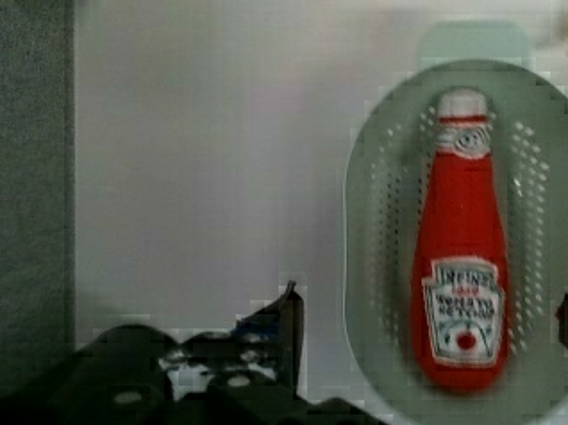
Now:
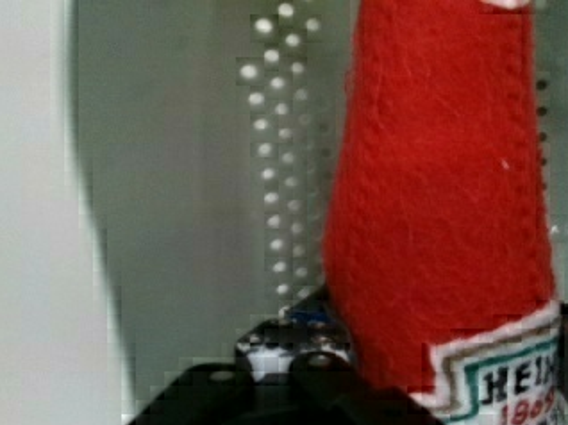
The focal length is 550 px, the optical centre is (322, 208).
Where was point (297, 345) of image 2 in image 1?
on the gripper
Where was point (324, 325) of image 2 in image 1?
on the gripper
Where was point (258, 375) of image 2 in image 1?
on the gripper
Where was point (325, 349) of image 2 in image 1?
on the gripper
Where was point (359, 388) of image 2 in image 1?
on the gripper
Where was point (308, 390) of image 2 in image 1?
on the gripper
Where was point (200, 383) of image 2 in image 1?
on the gripper
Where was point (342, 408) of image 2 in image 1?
on the gripper
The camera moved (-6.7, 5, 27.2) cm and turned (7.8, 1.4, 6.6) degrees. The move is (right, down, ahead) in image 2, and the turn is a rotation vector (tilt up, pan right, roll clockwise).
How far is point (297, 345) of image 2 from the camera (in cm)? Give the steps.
In image 1: it moves with the camera, so can't triangulate
Depth by eye ~ 11.6 cm
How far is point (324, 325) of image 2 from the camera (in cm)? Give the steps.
In image 1: it moves with the camera, so can't triangulate
Depth by eye ~ 12.8 cm
